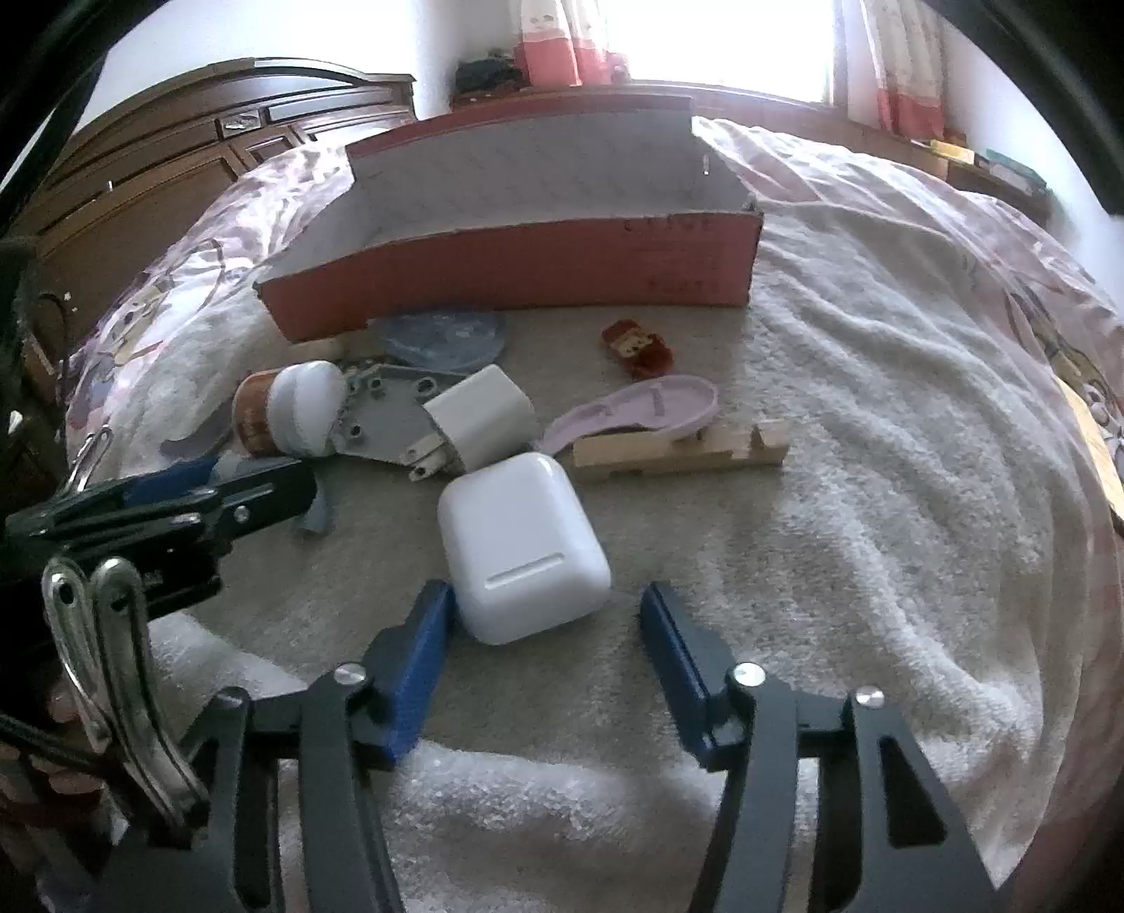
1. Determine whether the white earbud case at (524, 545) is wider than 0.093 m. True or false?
false
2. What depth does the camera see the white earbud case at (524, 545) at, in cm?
11.5 cm
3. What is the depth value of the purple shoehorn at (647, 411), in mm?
152 mm
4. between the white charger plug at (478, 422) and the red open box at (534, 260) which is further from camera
the red open box
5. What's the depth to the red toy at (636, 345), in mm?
162 mm
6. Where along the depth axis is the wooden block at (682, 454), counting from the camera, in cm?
13.5 cm
